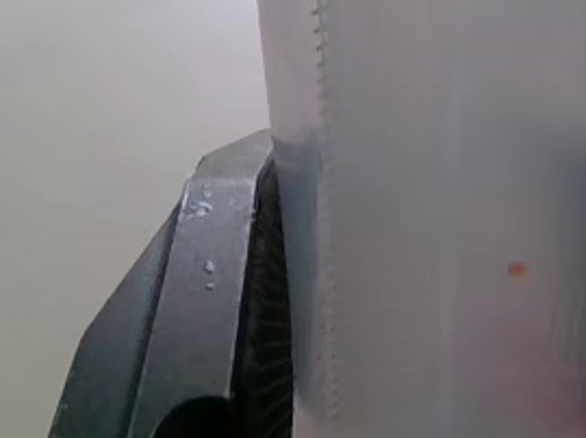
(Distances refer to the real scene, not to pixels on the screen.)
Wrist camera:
Prompt: How far is the point at <552, 302> located from the point at <263, 144>?
Response: approx 3.0 centimeters

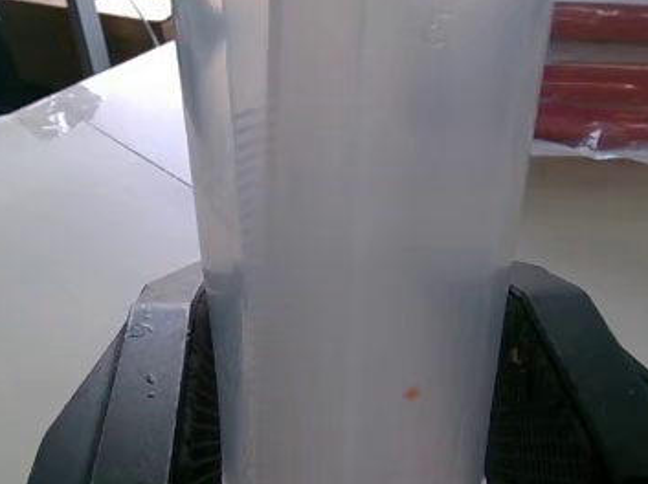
Prompt: How far is the point at <492, 72> located from the point at <166, 182>?
Response: approx 38.8 centimeters

